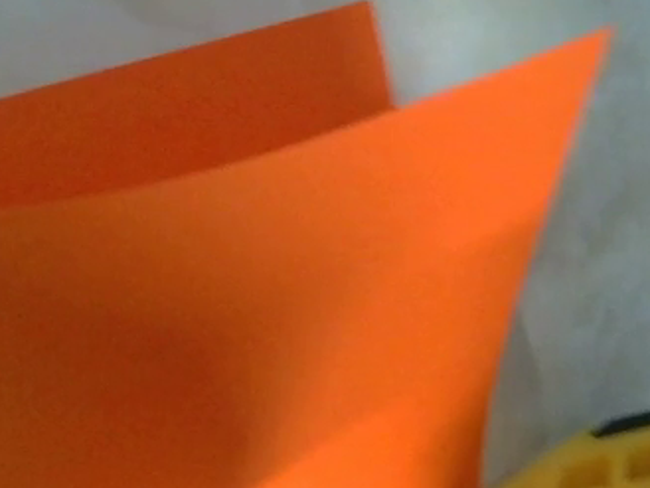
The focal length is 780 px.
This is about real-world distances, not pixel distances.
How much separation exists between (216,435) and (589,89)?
11.0 centimetres

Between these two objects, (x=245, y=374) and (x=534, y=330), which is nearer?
(x=245, y=374)

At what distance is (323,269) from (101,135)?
0.133ft

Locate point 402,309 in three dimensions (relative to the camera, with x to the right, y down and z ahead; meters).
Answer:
(0.014, 0.012, 0.137)

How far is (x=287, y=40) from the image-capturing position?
0.121 meters

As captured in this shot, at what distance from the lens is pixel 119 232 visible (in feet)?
0.336

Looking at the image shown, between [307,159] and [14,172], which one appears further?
[307,159]

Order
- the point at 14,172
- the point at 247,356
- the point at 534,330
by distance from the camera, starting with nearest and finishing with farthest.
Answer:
the point at 14,172 < the point at 247,356 < the point at 534,330

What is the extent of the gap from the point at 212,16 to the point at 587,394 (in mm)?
122

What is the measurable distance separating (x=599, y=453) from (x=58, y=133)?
4.52 inches

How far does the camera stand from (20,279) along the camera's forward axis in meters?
0.094

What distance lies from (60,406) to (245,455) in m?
0.032

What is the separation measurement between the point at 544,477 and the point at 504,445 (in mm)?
12

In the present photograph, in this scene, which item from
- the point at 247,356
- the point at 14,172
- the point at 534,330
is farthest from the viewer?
the point at 534,330

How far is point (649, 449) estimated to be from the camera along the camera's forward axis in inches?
5.70

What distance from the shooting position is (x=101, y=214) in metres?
0.100

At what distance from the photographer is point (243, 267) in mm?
115

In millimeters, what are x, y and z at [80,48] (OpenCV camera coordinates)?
(-31, -25, 102)

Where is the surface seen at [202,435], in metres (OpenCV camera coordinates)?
(-0.018, 0.029, 0.115)

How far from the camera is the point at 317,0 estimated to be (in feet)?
0.408

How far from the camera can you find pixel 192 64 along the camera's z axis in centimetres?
11.1

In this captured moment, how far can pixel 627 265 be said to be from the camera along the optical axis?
18.5 cm

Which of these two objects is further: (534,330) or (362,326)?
(534,330)
